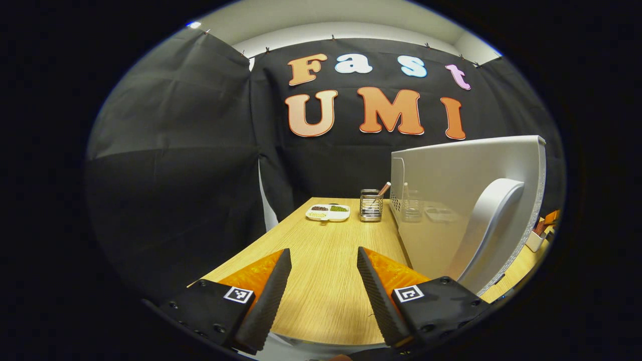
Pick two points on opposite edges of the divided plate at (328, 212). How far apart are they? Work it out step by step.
Real size: about 17.0 cm
Edges: (305, 212), (350, 212)
Size in the image = 350 - 305 = 45 px
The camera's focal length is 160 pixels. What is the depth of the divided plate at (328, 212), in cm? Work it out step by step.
Distance = focal length * real size / size in the image = 160 * 17.0 / 45 = 60.4 cm
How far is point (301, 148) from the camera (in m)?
0.911
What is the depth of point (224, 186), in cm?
68.5
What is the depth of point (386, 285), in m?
0.076
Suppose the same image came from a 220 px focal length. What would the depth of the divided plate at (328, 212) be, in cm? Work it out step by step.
Distance = focal length * real size / size in the image = 220 * 17.0 / 45 = 83.1 cm
